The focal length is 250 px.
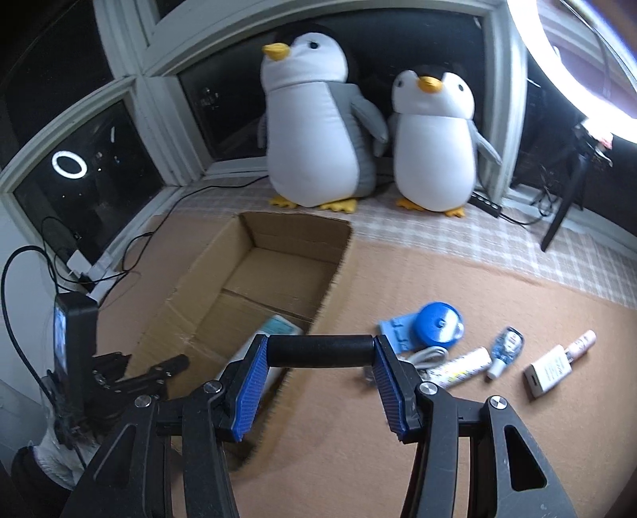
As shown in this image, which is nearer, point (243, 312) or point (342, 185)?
point (243, 312)

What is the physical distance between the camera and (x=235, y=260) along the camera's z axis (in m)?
0.32

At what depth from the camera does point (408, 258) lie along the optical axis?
287 mm

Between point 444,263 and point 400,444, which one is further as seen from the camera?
point 444,263

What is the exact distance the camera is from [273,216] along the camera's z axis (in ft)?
0.95

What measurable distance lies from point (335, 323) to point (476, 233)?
23.8 centimetres

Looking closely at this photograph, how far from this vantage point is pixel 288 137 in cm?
30.2

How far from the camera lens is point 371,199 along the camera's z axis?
377 millimetres

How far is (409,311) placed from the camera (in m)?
0.24

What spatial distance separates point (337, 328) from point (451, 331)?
0.12 meters

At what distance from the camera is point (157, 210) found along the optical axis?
0.53 m

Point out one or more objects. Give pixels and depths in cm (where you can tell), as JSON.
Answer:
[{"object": "pink-tipped tube", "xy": [581, 341]}, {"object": "white cable", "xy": [432, 355]}, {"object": "patterned white stick", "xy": [464, 367], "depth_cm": 18.6}, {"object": "white charger", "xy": [550, 369]}, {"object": "small clear blue bottle", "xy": [506, 347]}, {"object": "blue round case", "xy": [438, 327], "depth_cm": 20.9}]

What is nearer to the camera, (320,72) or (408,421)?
(408,421)

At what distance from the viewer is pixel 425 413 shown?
0.07m

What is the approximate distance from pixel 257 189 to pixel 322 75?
0.916 ft

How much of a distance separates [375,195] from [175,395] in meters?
0.40

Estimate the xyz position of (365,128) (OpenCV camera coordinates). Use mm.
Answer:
(65, -212, 303)

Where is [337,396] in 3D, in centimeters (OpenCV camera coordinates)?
(1.6, 11.0, 20.7)
